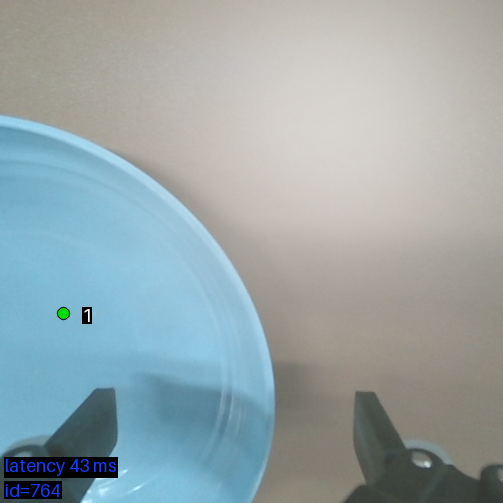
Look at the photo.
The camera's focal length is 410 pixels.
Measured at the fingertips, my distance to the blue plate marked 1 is 0.08 meters.
